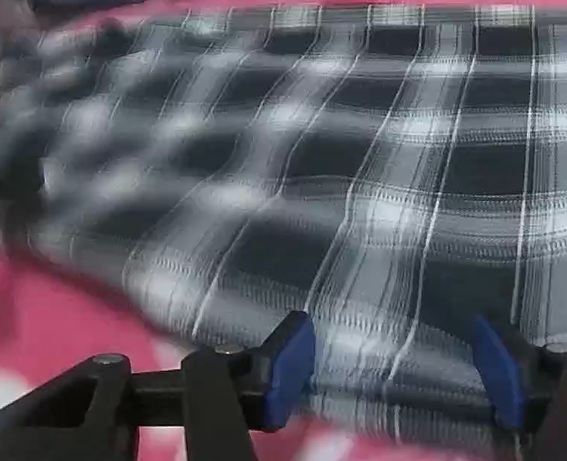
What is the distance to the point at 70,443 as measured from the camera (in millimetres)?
70

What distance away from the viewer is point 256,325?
15.8cm

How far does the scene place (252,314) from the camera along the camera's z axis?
0.527 feet

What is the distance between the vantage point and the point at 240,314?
0.161m

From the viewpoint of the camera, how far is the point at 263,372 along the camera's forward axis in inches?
4.03

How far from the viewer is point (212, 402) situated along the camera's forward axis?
86mm

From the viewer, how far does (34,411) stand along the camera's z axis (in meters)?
0.087

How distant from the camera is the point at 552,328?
14.2 centimetres
